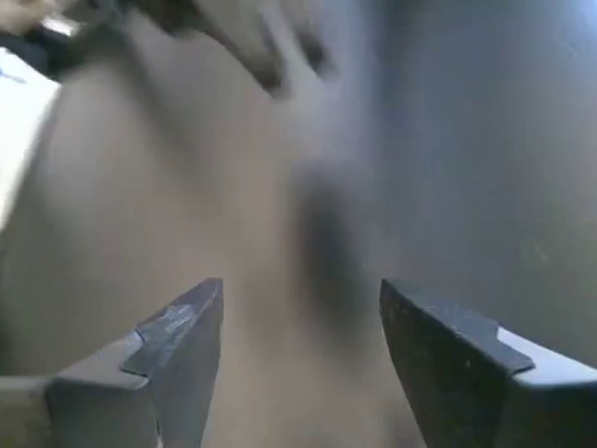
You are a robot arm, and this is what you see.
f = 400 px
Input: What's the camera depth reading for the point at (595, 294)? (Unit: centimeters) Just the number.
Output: 18.5
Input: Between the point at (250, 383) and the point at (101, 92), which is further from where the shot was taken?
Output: point at (101, 92)
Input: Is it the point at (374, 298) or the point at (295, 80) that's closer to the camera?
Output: point at (374, 298)
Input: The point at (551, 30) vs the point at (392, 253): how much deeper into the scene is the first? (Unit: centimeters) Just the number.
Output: 6.0
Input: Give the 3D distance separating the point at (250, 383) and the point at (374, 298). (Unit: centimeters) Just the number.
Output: 7.3
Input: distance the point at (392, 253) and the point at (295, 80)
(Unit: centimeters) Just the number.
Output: 15.4
